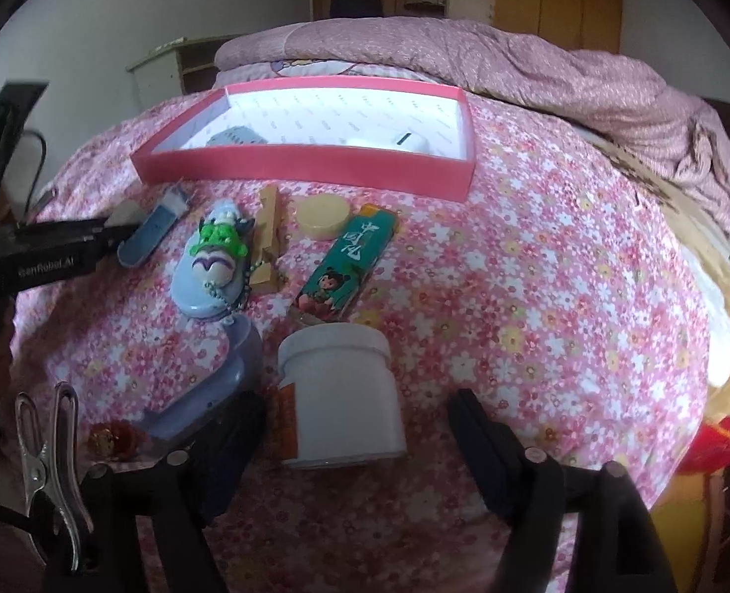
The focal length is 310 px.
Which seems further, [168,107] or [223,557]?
[168,107]

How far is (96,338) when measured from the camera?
0.129 m

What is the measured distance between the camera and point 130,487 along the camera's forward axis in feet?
0.163

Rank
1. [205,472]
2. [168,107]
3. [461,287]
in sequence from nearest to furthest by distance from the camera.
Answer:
[205,472] → [461,287] → [168,107]

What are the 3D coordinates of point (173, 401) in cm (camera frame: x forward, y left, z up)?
(11.3, 8.8, -4.7)

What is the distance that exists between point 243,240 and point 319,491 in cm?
11.9

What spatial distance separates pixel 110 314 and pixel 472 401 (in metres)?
0.200

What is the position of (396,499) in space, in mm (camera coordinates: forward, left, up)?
(93, -12, -73)

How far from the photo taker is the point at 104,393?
110 millimetres

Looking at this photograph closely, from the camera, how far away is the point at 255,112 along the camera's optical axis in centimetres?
28.6

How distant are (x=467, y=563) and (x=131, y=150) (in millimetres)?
472

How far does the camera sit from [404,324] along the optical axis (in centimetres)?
13.7

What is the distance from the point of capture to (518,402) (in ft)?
0.370

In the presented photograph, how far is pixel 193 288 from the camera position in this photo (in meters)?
0.132

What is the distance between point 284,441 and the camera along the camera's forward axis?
8.1cm

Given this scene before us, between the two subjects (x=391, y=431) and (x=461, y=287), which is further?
(x=461, y=287)

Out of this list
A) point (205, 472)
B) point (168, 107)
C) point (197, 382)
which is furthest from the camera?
point (168, 107)

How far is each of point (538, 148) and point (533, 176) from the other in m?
0.045

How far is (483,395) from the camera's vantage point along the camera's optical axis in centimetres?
11.6

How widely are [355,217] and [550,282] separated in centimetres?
11.6

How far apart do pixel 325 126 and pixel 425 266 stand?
0.183m

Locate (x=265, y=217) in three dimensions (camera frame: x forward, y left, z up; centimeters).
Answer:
(16.4, 5.6, 4.6)

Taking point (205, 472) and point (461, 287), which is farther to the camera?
point (461, 287)
